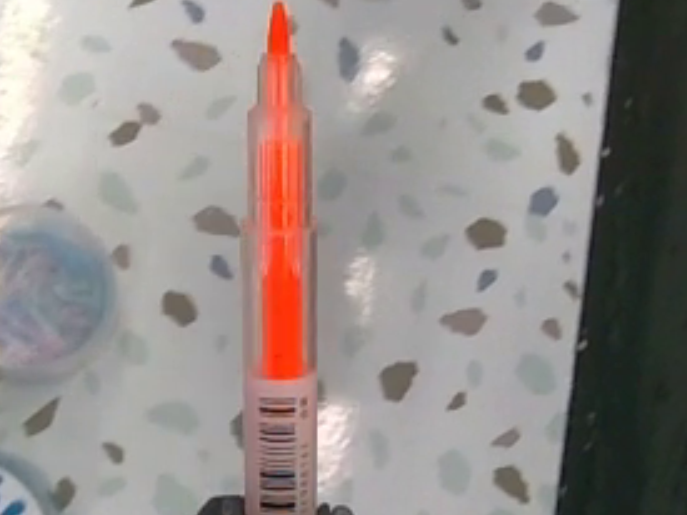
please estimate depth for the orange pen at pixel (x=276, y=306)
12.2 cm

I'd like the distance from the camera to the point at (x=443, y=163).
44.1 cm

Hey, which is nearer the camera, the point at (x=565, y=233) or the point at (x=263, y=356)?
The point at (x=263, y=356)

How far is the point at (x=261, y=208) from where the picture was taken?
12.0 cm

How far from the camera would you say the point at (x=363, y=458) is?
40.8 cm

